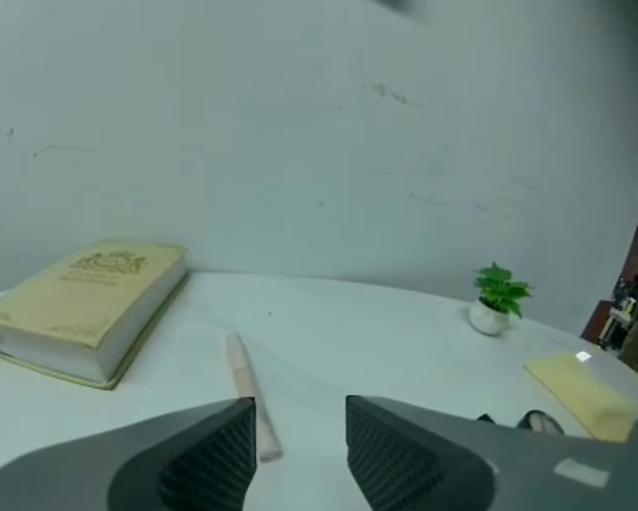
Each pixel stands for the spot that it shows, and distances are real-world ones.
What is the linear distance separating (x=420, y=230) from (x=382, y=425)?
434 mm

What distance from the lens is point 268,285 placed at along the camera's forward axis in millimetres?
370

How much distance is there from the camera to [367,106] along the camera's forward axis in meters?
0.353

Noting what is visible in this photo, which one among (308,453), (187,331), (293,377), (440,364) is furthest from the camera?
(440,364)

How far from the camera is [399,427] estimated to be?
0.194 feet

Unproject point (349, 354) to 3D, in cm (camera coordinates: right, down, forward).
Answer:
(3.3, 10.5, 25.0)

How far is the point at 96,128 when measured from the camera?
258 mm

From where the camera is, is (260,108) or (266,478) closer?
(266,478)

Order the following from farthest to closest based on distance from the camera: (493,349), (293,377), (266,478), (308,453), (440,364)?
(493,349) → (440,364) → (293,377) → (308,453) → (266,478)

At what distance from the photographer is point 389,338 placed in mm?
291

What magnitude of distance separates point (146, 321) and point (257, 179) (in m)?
0.237

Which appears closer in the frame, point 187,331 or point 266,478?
point 266,478

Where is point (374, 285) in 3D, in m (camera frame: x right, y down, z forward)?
(0.104, 0.055, 0.460)

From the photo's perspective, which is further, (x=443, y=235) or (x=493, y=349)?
(x=443, y=235)

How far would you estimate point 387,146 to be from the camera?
382mm

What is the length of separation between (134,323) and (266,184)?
0.821 ft

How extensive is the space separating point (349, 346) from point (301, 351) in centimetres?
5.7

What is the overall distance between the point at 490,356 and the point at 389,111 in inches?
15.21

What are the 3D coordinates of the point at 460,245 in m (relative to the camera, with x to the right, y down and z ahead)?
(0.298, -0.025, 0.492)

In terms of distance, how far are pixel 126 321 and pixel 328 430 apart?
188mm

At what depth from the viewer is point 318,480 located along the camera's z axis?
120 mm

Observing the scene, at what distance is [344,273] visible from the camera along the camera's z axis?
437 mm

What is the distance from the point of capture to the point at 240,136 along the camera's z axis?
32.2 cm
